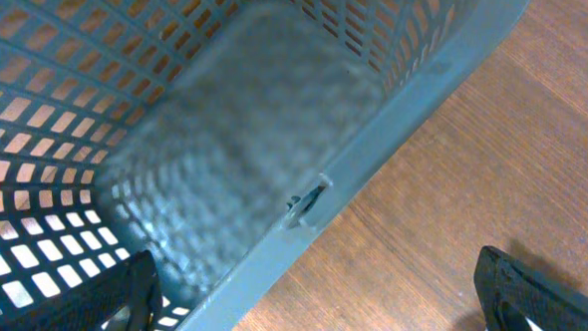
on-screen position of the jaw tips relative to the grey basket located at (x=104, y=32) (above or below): Below.
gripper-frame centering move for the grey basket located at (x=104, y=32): Left 19.3 cm and up 4.2 cm.
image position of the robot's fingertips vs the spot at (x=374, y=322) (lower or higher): Higher.
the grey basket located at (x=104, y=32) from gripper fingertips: 30.7 cm.
